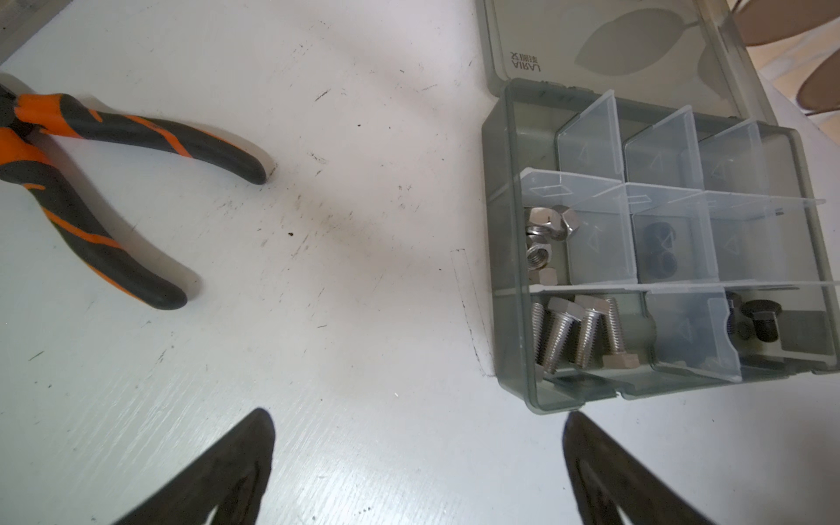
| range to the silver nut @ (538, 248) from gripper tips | 15.2 centimeters |
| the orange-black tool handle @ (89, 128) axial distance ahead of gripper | 10.8 centimeters |
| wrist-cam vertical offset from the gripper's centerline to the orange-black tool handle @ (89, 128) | up 7.7 centimeters |
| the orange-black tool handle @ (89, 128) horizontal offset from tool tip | left 17.8 centimeters |
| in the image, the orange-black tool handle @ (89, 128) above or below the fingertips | above |
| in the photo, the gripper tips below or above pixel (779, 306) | below |
